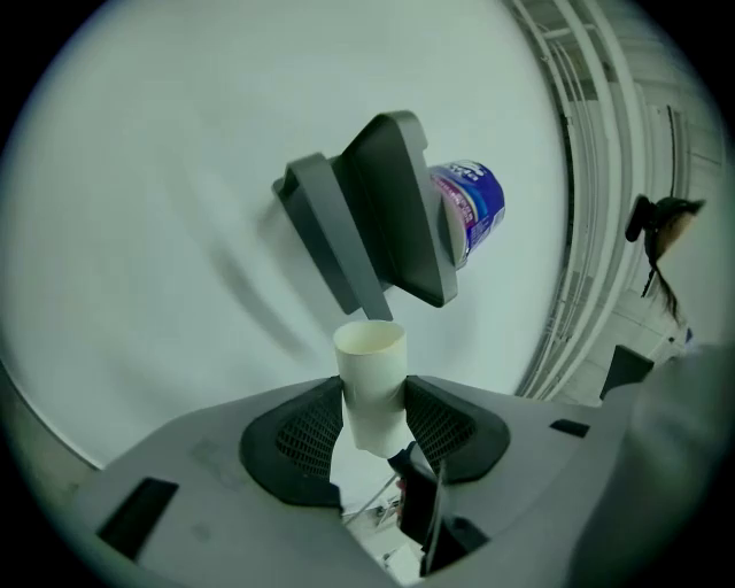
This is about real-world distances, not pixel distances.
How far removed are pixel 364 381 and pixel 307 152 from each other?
0.654 feet

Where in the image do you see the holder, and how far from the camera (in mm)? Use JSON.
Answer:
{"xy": [368, 219], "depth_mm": 181}

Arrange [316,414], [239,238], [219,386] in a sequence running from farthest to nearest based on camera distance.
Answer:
[219,386] → [239,238] → [316,414]

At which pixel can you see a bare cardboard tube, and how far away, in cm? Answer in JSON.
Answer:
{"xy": [370, 385], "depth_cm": 8.2}

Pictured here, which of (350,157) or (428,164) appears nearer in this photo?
(350,157)

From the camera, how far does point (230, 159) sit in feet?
0.353

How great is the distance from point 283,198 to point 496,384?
132.1cm

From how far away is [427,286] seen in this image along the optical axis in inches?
6.58

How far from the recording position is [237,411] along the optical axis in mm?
47

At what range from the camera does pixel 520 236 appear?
0.393 metres

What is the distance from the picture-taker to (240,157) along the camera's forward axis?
112 mm

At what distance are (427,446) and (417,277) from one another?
0.471 feet

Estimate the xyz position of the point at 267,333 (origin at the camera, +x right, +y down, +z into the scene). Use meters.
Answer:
(-0.116, 0.046, 0.177)

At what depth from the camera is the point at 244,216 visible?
0.132 m

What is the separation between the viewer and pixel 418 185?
0.102 meters

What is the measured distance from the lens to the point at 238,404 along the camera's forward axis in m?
0.052

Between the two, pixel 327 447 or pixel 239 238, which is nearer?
pixel 327 447

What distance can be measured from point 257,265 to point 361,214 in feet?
0.390

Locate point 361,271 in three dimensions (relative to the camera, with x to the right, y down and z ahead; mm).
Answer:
(-6, -14, 115)
